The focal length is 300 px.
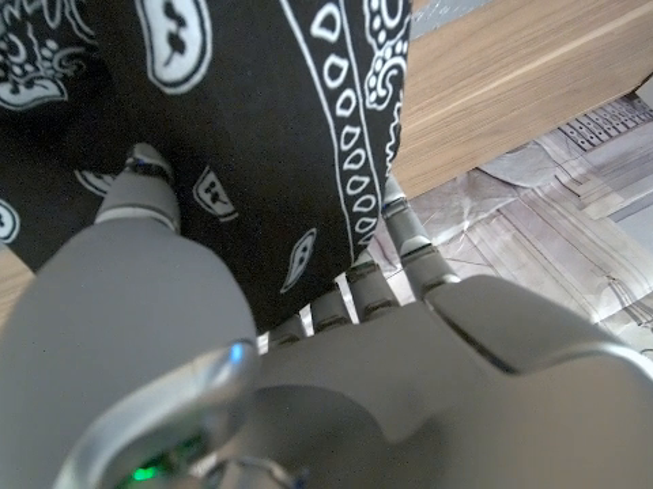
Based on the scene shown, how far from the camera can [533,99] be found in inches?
14.15

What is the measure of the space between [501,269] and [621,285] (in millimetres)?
109

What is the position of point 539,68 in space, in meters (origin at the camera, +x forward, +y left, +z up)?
(0.307, -0.193, 0.149)

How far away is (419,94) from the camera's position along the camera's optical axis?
0.254 m

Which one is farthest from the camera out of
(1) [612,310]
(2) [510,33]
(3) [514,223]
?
(3) [514,223]

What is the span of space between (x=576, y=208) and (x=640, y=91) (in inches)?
7.85

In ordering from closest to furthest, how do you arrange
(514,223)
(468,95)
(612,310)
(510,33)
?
1. (510,33)
2. (468,95)
3. (612,310)
4. (514,223)

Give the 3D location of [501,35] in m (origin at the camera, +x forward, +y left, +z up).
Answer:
(0.241, -0.126, 0.140)

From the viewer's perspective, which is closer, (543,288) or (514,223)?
(543,288)

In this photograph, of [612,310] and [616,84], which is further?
[616,84]

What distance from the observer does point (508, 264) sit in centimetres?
39.2

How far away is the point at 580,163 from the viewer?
0.446m

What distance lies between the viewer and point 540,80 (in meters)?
0.329

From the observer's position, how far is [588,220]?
1.321 feet

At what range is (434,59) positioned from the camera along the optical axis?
0.743 feet

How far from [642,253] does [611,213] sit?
5.1 cm

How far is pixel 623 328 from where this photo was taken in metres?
0.343

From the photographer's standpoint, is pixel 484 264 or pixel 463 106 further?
pixel 484 264

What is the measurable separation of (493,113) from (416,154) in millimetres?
85

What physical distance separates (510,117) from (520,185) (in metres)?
0.104

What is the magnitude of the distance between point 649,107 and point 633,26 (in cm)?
22.4

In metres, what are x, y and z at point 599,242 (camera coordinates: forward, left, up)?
(0.387, -0.310, 0.001)

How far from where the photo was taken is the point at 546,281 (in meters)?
0.374
